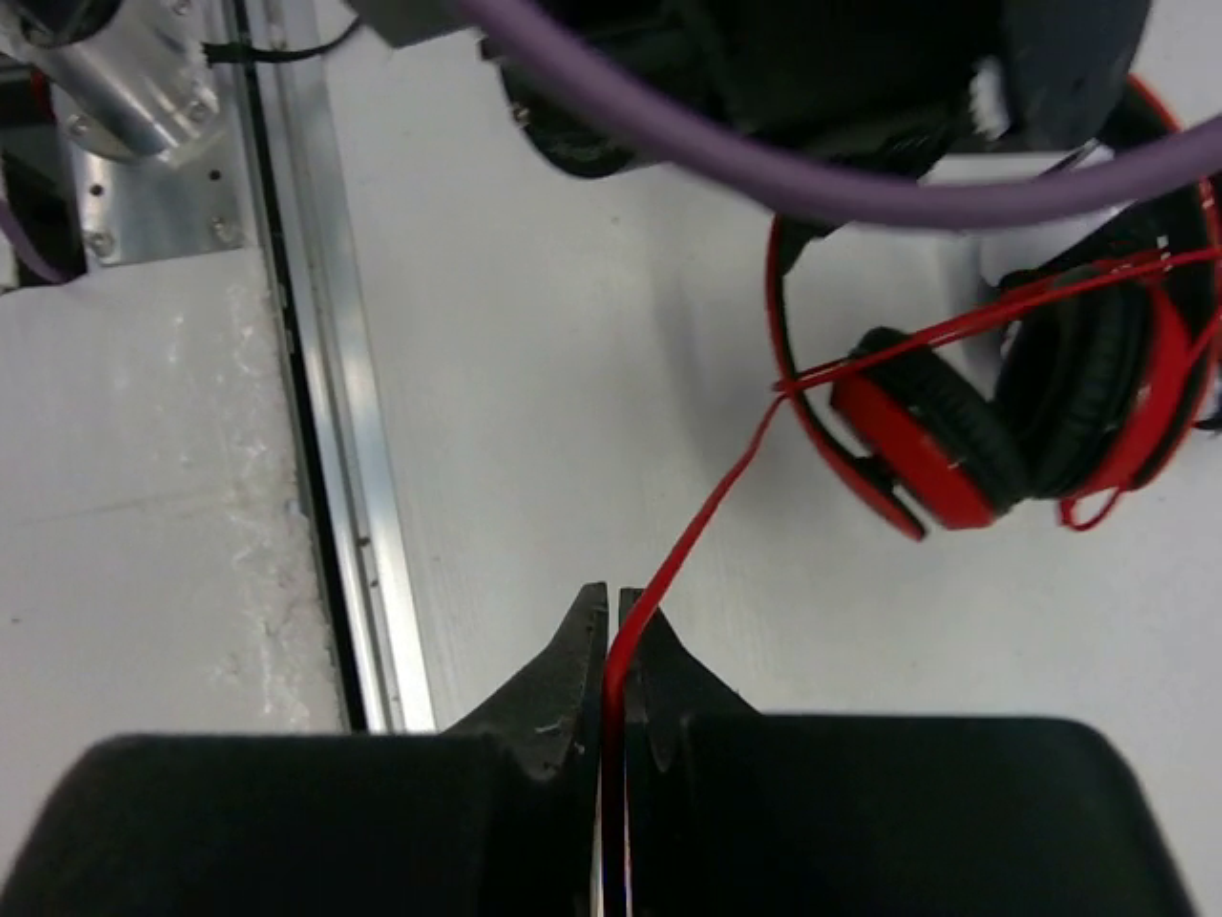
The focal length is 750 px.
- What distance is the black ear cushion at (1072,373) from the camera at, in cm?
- 27.8 centimeters
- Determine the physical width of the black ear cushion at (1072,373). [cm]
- 4.9 centimeters
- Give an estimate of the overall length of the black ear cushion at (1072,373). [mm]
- 74 millimeters
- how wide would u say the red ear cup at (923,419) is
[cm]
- 4.2 centimeters
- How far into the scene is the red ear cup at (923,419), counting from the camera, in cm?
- 28.1 centimeters
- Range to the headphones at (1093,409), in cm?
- 27.5 centimeters
